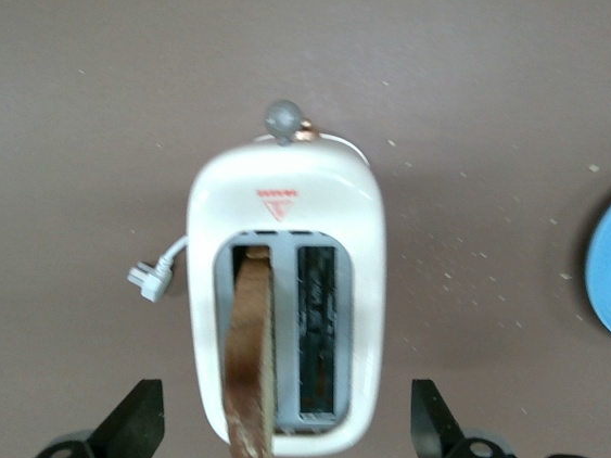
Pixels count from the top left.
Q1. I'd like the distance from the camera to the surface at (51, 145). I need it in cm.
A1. 41.7

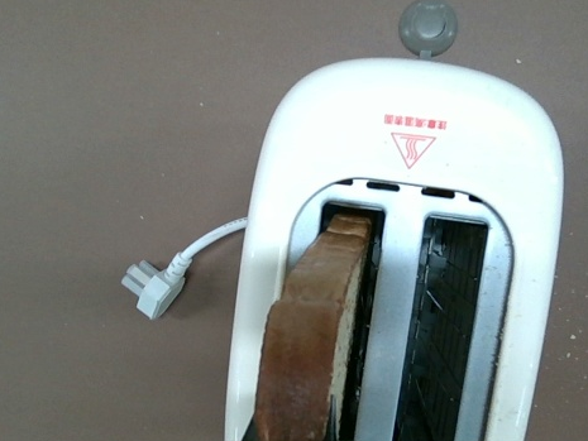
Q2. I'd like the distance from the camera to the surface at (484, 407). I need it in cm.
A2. 19.1

